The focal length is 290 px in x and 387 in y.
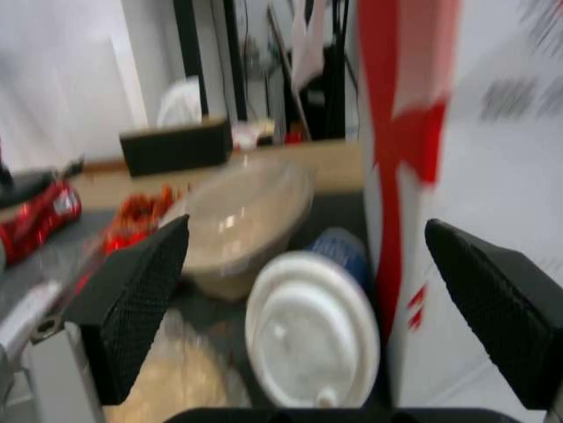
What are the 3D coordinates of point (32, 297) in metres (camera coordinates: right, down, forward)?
(-0.305, 0.079, 0.346)

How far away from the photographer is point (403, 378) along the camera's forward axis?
0.628 feet

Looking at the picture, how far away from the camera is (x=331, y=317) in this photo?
18.8 centimetres

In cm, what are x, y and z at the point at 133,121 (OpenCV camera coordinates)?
(-36.6, -16.8, 70.5)

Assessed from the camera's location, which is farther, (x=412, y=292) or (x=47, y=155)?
(x=47, y=155)

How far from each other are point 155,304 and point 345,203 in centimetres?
41.1

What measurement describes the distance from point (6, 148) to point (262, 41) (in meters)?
1.887

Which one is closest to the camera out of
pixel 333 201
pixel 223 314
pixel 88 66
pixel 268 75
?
pixel 223 314

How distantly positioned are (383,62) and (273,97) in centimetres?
186.3

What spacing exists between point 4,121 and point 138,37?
0.420m

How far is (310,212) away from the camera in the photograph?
460mm

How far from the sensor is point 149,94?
29.05 inches

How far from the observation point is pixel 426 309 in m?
0.170

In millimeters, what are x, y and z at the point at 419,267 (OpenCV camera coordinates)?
(79, 24, 162)

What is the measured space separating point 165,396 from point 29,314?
0.254m

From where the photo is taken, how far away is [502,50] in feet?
0.415

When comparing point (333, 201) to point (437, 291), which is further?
point (333, 201)

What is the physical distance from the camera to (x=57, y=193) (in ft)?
1.592

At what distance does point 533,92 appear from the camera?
0.130 metres

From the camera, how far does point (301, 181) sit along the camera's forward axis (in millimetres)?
360

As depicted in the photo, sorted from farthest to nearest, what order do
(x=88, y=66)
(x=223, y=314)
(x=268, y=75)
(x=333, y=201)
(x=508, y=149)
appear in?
(x=268, y=75)
(x=88, y=66)
(x=333, y=201)
(x=223, y=314)
(x=508, y=149)

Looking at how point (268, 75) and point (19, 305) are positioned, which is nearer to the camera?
point (19, 305)

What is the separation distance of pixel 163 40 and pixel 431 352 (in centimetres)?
86.7
